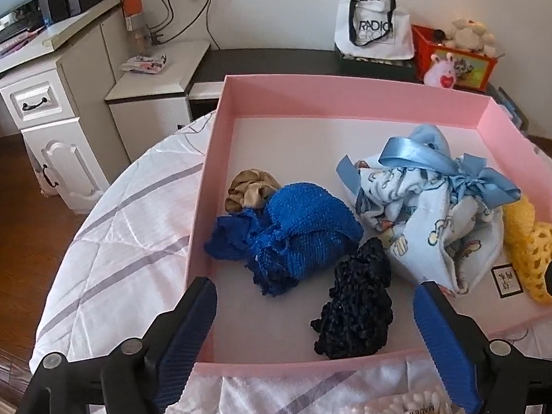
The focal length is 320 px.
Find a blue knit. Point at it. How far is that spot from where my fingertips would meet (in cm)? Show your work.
Where the fingertips would meet: at (312, 288), depth ≈ 13.1 cm
Blue knit: at (305, 228), depth ≈ 17.8 cm
Forward = object depth − fingertip depth = 17.8 − 13.1 = 4.7 cm
Right of the fingertips ≈ -0.4 cm
Down from the fingertips ≈ -2.2 cm
Distance = √(forward² + right² + down²) = √(4.7² + (-0.4)² + (-2.2)²) = 5.2 cm
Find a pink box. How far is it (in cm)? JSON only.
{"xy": [291, 127], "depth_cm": 31.0}
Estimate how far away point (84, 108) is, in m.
0.736
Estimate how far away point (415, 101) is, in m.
0.317
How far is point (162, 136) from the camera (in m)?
0.994
